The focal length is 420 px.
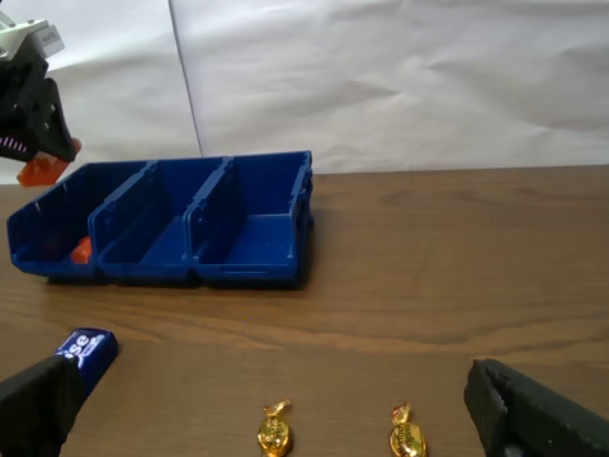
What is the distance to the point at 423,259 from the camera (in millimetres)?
419

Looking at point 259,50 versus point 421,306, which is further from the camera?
point 259,50

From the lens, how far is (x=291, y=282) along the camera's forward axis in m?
0.403

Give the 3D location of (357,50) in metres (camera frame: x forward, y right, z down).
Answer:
(0.524, 0.065, -0.223)

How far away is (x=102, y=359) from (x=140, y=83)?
0.415 m

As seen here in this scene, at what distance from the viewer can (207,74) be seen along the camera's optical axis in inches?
22.21

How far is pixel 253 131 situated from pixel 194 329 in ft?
1.090

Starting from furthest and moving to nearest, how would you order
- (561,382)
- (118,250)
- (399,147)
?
(399,147)
(118,250)
(561,382)

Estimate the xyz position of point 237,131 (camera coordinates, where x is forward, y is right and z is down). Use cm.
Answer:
(60.1, -9.7, -14.1)

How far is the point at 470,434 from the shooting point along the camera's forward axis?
25.9cm

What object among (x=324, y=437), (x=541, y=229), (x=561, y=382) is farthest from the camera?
(x=541, y=229)

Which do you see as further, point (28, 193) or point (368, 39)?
point (28, 193)

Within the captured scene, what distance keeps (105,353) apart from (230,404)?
0.380ft

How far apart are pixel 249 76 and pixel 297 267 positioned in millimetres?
314

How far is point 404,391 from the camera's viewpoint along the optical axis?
0.289 metres

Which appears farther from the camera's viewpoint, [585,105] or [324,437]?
[585,105]

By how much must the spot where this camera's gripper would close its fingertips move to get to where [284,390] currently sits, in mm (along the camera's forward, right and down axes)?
(197, -8, 85)

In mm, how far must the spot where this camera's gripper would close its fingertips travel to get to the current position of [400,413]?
200

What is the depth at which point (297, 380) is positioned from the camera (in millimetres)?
303

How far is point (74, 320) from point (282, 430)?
24.1 centimetres

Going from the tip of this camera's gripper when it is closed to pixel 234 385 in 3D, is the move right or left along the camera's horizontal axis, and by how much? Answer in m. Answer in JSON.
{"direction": "left", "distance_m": 0.046}

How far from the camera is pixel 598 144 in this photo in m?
0.545

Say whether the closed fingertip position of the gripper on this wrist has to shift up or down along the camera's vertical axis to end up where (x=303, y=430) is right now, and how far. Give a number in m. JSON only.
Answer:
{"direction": "down", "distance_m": 0.100}

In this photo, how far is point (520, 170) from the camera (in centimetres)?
56.7

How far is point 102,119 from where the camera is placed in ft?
2.042

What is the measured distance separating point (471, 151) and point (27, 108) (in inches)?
20.11

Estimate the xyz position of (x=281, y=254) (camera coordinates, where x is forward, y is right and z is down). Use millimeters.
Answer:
(438, -25, 27)
